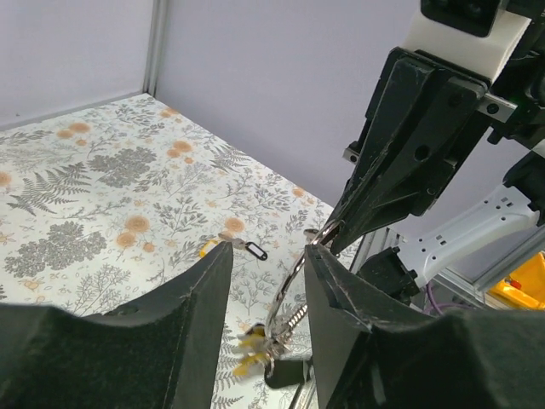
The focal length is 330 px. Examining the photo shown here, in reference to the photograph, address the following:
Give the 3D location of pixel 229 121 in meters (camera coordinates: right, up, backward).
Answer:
(-0.123, 0.240, -0.905)

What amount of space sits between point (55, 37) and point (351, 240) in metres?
0.747

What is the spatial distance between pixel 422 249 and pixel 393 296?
84 millimetres

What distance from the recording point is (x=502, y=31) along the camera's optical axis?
0.556 ft

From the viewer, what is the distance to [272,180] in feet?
2.710

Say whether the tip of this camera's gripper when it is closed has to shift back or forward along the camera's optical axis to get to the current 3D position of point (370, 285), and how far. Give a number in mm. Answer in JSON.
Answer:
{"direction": "back", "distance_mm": 55}

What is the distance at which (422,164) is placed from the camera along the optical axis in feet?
0.693

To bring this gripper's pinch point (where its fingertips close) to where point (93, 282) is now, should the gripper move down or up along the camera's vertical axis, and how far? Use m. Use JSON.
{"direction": "down", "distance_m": 0.087}

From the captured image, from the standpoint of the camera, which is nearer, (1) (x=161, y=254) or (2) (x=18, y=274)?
(2) (x=18, y=274)

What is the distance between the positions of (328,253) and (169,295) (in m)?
0.063

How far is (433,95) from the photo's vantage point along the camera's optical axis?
0.621 ft

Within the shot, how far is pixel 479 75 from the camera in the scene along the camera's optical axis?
0.600ft

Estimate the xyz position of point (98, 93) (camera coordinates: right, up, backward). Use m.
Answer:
(-0.440, 0.289, -0.819)

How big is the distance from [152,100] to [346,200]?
2.780 ft

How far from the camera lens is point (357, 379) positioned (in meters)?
0.061

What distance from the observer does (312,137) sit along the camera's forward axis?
0.831 m

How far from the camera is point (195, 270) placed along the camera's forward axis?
0.344 feet

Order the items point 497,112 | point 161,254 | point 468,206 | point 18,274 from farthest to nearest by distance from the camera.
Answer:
point 468,206 > point 161,254 > point 18,274 > point 497,112

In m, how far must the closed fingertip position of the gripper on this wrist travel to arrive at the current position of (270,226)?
0.549

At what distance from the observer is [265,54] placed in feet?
2.580

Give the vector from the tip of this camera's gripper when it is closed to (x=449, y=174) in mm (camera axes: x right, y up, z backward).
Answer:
(118, 41, -67)

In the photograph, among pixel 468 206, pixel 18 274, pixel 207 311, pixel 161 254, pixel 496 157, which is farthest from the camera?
pixel 468 206

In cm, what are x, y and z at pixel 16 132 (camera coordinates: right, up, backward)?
(-50.1, 14.9, -63.6)

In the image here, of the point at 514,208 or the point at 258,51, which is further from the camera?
the point at 258,51

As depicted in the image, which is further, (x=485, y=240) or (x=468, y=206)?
(x=468, y=206)

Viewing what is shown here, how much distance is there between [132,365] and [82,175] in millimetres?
663
